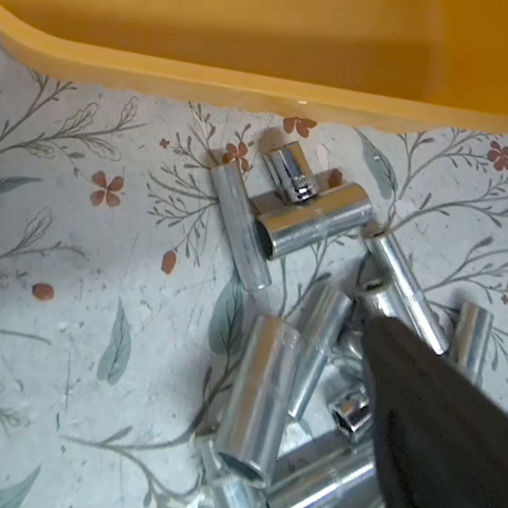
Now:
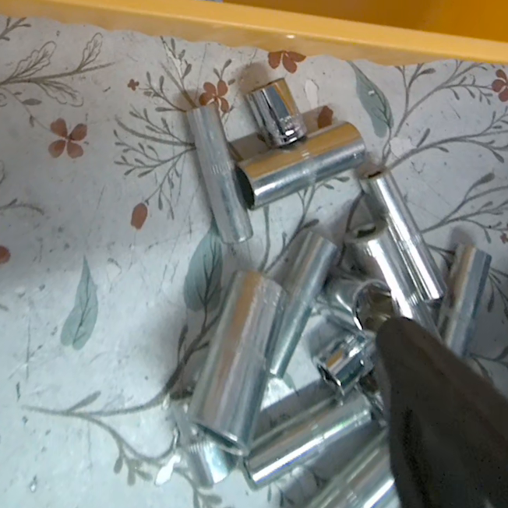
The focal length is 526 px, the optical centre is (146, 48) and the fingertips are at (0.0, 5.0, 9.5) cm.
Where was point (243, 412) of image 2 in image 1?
[267, 445]
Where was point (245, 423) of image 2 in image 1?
[268, 457]
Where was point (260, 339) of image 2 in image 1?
[281, 378]
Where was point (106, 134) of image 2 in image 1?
[140, 186]
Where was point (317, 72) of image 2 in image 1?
[327, 137]
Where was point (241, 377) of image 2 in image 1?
[264, 411]
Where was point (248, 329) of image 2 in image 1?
[270, 368]
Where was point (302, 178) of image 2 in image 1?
[315, 233]
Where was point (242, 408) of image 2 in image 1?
[266, 441]
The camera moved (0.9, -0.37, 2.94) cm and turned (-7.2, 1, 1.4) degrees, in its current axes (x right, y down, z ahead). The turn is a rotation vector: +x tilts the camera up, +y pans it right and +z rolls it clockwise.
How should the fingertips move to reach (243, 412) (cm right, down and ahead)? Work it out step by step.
Match in image 1: (267, 445)
Lens distortion: small
Corrected for the turn = (267, 445) rotated by (7.2, -1, -1.4) degrees = (256, 346)
Disparity in y = 346 - 412 = -66 px
Pixels from centre = 346 - 48 = 298 px
Depth = (focal length · move down - pixels from centre · move ahead) / disparity = (526 · (-0.37) - 298 · 2.94) / (-66) = (-194.62 - 876.12) / (-66) = -1070.74 / (-66) = 16.2 cm
Right of the camera ≈ 3.0 cm
Down from the camera ≈ 10.5 cm
Offset = (right, down, depth) - fingertips = (3.0, 10.5, 16.2) - (0.0, 5.0, 9.5) = (3.0, 5.5, 6.7) cm
Is that point where the fingertips would close? no
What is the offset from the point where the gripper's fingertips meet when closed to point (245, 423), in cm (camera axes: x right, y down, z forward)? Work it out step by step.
Match in image 1: (268, 457)
Lens distortion: small
Corrected for the turn = (268, 457) rotated by (7.2, -1, -1.4) degrees = (257, 356)
Disparity in y = 356 - 423 = -67 px
Pixels from centre = 356 - 48 = 308 px
Depth = (focal length · move down - pixels from centre · move ahead) / disparity = (526 · (-0.37) - 308 · 2.94) / (-67) = (-194.62 - 905.52) / (-67) = -1100.14 / (-67) = 16.4 cm
Right of the camera ≈ 3.1 cm
Down from the camera ≈ 11.0 cm
Offset = (right, down, depth) - fingertips = (3.1, 11.0, 16.4) - (0.0, 5.0, 9.5) = (3.1, 6.0, 6.9) cm
Is that point where the fingertips would close? no
